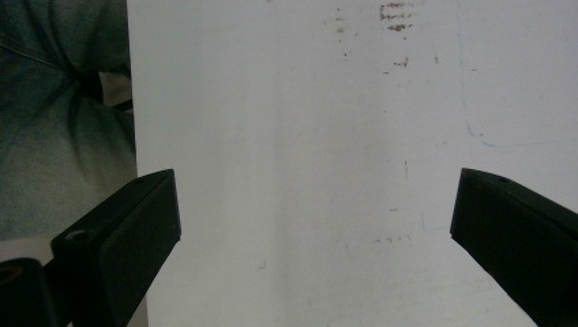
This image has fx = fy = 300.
Input: Find the depth of the surface at (x=97, y=124). Use a full sentence.
Output: The surface at (x=97, y=124) has a depth from the camera of 36.2cm.
Input: Taking depth into account, what's the distance between the surface at (x=394, y=83) and the surface at (x=97, y=124)? Use a full sentence.
Output: The straight-line distance between the surface at (x=394, y=83) and the surface at (x=97, y=124) is 34.6cm.
Input: Give me the depth of the surface at (x=314, y=256). Use a full sentence.
Output: The estimated depth of the surface at (x=314, y=256) from the camera is 26.5cm.
Input: How far into the scene is the surface at (x=216, y=33), counting from the camera? Use a full sentence.
Output: The depth of the surface at (x=216, y=33) is 25.6cm.
Input: I want to know how far the surface at (x=233, y=180) is from the surface at (x=216, y=33). Use a full sentence.
Output: Taking depth into account, the surface at (x=233, y=180) and the surface at (x=216, y=33) are 12.9cm apart.
Input: What's the camera depth reading for the surface at (x=394, y=83)? Use a full sentence.
Output: The depth of the surface at (x=394, y=83) is 27.3cm.
Input: Camera-to-surface at (x=535, y=176) range? Use a full sentence.
Output: From the viewpoint of this photo, the surface at (x=535, y=176) is 28.7cm away.
